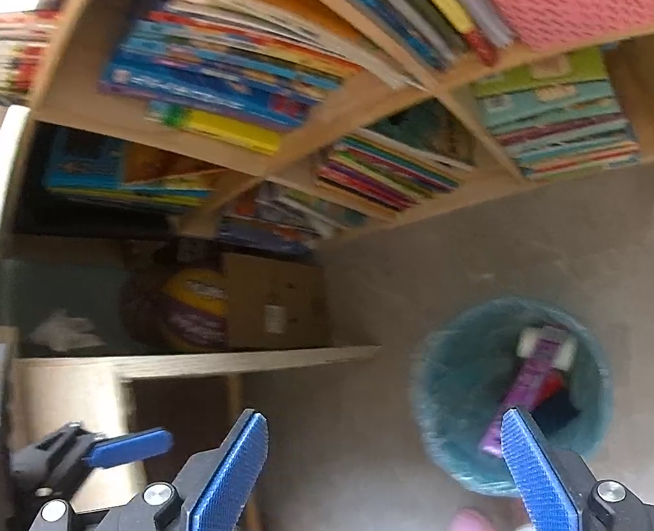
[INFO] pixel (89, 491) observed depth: 336 mm
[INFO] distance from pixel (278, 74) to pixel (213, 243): 438 mm
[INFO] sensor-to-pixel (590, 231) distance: 562 mm
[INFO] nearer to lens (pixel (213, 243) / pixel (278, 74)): Pixel (278, 74)
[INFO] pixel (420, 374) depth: 459 mm
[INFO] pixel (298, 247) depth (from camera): 945 mm
